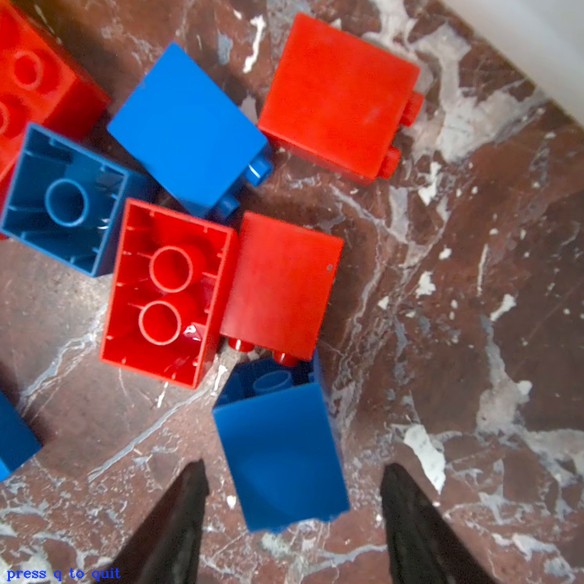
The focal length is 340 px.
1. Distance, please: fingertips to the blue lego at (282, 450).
0.8 cm
